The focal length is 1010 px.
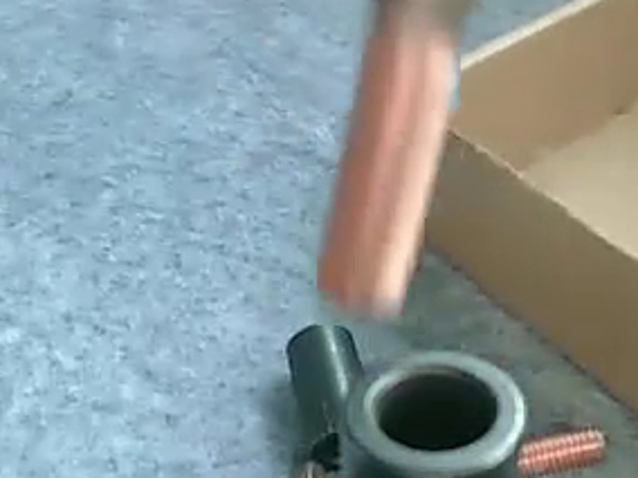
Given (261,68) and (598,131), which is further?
(261,68)

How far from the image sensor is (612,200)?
30.4cm

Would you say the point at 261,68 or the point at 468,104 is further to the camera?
the point at 261,68

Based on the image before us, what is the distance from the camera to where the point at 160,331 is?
28.0 cm

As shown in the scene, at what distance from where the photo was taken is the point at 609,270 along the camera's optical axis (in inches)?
9.03

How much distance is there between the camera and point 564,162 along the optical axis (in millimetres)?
318

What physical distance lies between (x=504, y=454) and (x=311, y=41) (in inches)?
11.74

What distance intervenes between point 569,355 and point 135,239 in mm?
130

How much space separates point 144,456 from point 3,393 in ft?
0.139

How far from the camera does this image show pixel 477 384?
0.104 meters

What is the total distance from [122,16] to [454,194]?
0.175 meters

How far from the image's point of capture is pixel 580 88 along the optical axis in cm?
31.3

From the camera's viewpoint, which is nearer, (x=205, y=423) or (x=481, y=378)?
(x=481, y=378)

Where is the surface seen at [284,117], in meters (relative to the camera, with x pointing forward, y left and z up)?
(0.346, 0.011, 0.040)

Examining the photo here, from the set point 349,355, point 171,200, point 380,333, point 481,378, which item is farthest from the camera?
point 171,200

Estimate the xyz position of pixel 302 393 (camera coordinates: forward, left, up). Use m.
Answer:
(0.250, 0.004, -0.038)

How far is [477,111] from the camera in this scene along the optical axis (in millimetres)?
285

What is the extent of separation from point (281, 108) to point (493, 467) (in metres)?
0.265

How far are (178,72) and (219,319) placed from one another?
0.117 meters

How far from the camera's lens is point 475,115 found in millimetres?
287

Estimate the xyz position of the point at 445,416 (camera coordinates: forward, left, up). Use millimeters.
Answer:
(108, -13, -19)

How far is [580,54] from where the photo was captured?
0.303 m

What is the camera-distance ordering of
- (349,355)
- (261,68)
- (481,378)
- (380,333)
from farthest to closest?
1. (261,68)
2. (380,333)
3. (349,355)
4. (481,378)
